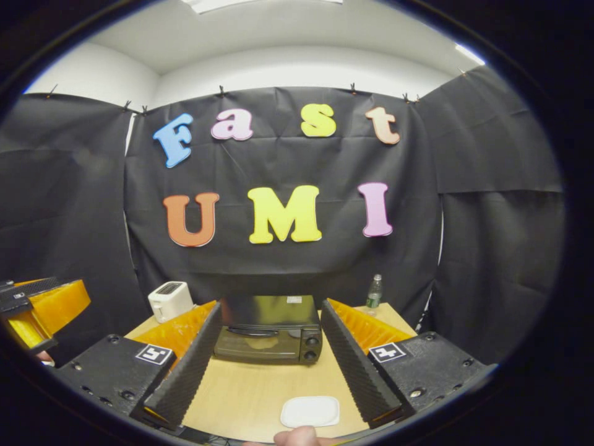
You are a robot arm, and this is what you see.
| d(pixel <320, 189>, pixel <119, 207>) (cm) | 103.2 |
| 3D distance between pixel <346, 193> and pixel <187, 95> (cm) | 119.9 |
| range to pixel <320, 189> (cm) | 95.9 |
| depth of pixel <278, 161> (cm) | 93.4 |
| pixel <150, 313> to pixel <278, 161> straight line (cm) | 119.1 |
| depth at pixel <119, 207> (cm) | 68.5 |
